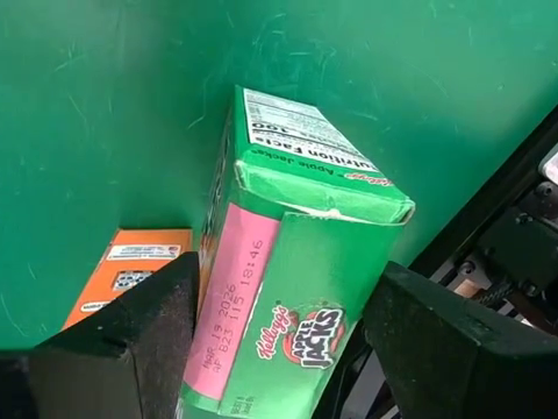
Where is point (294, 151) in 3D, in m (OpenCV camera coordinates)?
(0.004, -0.014, 0.095)

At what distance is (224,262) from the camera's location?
0.270ft

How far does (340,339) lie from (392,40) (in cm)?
14.9

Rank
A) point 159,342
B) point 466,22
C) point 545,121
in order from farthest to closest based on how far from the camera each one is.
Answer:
point 545,121, point 466,22, point 159,342

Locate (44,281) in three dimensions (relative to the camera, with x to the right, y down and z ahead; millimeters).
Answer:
(-148, 45, 228)

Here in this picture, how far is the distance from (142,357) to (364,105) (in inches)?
6.64

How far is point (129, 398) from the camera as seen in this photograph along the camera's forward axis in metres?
0.057

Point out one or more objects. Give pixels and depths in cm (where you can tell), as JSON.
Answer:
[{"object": "orange box", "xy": [133, 274]}, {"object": "green mat", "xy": [20, 128], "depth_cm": 18.5}, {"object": "green cereal box", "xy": [295, 251], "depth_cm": 8.1}]

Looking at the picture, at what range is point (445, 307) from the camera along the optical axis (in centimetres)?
7.4

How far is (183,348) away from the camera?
8.6 centimetres

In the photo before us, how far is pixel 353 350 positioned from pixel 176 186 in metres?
0.151

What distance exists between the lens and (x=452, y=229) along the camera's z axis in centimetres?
22.7

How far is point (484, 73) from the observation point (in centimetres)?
19.4

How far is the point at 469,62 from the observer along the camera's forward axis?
0.624ft

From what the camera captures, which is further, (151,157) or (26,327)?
(26,327)

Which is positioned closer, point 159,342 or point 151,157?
point 159,342

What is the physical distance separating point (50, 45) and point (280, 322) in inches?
6.74

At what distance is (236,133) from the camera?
10.0cm
